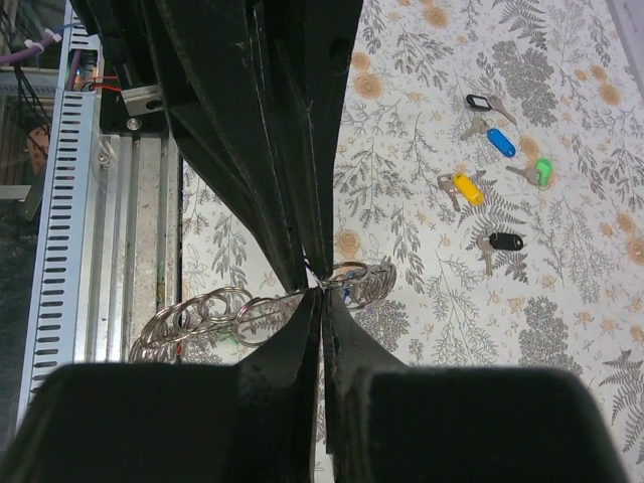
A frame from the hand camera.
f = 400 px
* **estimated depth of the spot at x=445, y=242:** 475 mm.
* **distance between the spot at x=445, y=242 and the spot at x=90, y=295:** 388 mm.
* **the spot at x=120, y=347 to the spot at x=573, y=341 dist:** 504 mm.
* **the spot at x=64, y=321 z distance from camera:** 366 mm.
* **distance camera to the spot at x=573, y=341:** 471 mm.
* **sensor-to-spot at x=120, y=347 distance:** 370 mm.
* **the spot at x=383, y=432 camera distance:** 31 mm.
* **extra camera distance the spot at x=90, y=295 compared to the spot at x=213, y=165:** 221 mm.
